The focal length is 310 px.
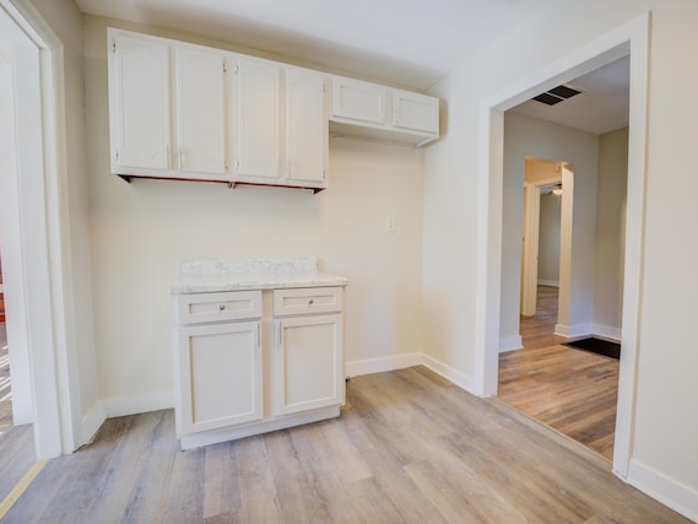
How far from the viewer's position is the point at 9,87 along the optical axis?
182 cm

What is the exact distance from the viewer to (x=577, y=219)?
12.3 ft

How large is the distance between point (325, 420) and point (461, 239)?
5.33 feet

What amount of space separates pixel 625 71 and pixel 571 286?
2.37 m

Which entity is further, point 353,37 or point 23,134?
point 353,37

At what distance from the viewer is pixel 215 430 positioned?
1725mm

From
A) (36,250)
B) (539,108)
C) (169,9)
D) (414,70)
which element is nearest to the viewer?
(36,250)

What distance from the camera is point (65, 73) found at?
5.50 ft

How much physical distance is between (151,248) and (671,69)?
2.84m

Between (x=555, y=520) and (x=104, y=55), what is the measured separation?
331cm

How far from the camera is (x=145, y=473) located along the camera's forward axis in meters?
1.54

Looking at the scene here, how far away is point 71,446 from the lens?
66.1 inches

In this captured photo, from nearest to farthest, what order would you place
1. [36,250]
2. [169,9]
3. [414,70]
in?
[36,250] → [169,9] → [414,70]

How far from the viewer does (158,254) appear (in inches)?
81.9

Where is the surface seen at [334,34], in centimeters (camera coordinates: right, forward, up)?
(-9, 204, 149)

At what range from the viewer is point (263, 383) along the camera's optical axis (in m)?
1.80

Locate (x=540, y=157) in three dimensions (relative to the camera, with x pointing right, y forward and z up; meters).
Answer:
(2.13, 3.38, 1.16)

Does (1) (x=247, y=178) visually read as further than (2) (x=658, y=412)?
Yes

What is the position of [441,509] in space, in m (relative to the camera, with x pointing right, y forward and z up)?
(0.39, 1.30, -1.04)

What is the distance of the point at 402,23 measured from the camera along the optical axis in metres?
1.91

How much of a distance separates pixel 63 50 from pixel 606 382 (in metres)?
4.22

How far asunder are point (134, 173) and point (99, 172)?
1.11 feet
